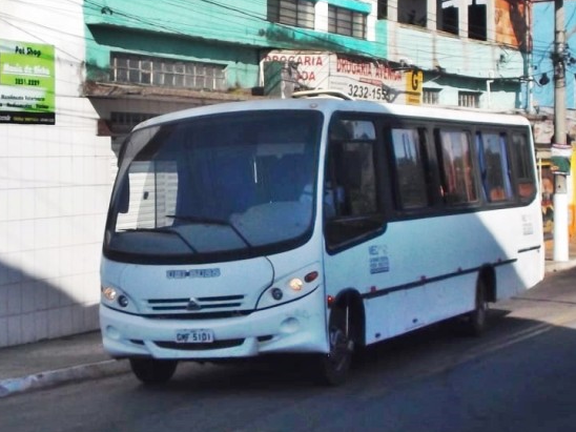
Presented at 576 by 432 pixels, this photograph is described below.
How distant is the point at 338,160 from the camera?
33.9ft

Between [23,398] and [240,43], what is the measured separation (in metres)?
8.55

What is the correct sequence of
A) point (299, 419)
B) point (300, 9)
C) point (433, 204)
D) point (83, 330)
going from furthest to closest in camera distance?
point (300, 9) → point (83, 330) → point (433, 204) → point (299, 419)

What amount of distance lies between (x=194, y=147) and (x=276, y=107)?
860 millimetres

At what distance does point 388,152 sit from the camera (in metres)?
11.4

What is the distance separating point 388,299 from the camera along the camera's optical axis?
36.4 ft

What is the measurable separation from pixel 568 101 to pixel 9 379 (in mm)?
24941

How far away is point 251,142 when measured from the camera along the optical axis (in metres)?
10.2

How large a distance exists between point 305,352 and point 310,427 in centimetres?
118

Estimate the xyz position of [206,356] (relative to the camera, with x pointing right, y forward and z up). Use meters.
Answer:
(-0.72, 9.62, -1.24)

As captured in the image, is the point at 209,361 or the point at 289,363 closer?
the point at 209,361

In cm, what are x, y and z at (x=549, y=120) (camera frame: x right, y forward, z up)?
(672, 2817, 246)

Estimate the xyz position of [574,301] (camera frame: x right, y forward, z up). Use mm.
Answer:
(4654, 17760, -1383)

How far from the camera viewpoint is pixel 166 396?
33.4 feet

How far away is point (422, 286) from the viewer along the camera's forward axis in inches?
469

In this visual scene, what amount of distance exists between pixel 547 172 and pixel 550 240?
212cm

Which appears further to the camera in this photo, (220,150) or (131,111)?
(131,111)

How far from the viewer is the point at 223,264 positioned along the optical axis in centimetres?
956

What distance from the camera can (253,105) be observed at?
34.3 feet

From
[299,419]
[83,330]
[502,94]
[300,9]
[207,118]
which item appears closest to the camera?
[299,419]

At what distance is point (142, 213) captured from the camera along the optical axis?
1022 cm

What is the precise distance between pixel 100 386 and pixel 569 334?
19.7 feet

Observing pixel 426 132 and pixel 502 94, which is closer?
pixel 426 132
